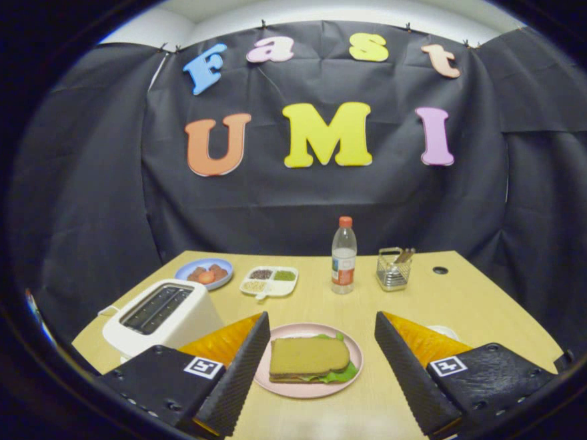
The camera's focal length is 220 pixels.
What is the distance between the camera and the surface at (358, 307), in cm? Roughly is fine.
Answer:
Roughly 47 centimetres.
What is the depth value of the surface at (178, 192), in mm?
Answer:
I'd estimate 873 millimetres.
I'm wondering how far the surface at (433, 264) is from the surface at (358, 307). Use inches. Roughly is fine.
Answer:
Roughly 15 inches in a straight line.
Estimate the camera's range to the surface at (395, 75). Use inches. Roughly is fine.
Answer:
That's 26 inches.
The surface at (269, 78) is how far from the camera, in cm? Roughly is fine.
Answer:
It's 75 centimetres away.
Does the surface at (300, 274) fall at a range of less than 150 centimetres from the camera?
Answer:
Yes.
